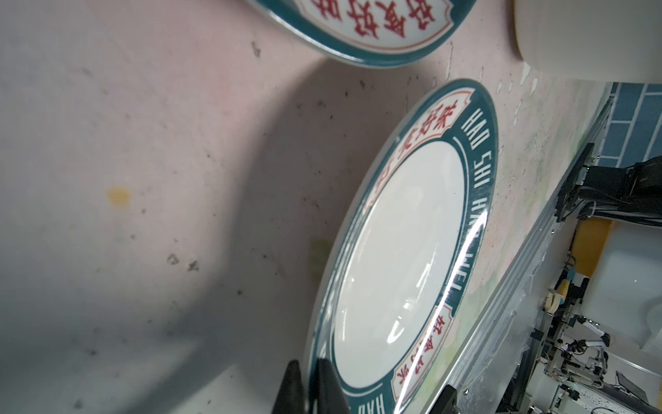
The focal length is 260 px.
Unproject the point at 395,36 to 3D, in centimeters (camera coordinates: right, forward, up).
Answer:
(2.0, 8.9, 5.1)

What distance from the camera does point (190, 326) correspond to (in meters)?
0.077

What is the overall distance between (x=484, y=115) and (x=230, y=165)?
126 millimetres

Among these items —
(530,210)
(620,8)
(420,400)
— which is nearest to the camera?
(620,8)

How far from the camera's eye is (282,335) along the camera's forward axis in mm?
105

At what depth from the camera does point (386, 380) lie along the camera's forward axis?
0.157m

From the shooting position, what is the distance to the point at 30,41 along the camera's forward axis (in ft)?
0.141

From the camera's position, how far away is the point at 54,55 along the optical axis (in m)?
0.045

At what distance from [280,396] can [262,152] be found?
2.56 inches

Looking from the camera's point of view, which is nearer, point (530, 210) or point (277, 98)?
point (277, 98)

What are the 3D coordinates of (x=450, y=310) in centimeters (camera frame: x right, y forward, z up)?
(8.4, 19.5, -7.0)

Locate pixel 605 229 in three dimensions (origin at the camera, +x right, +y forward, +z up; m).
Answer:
(0.805, 0.858, -0.062)

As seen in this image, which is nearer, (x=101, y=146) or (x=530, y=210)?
(x=101, y=146)

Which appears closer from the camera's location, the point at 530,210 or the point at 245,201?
the point at 245,201

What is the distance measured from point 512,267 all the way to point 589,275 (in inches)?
29.32

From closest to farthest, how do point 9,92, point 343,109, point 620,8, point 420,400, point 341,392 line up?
1. point 9,92
2. point 341,392
3. point 343,109
4. point 620,8
5. point 420,400

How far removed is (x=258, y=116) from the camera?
7.5 centimetres

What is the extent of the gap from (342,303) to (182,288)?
6.6 centimetres

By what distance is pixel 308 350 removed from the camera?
7.7cm

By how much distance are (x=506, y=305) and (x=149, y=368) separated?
486 mm

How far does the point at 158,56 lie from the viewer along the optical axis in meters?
0.056

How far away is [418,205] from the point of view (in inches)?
5.51

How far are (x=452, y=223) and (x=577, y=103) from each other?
0.404 meters
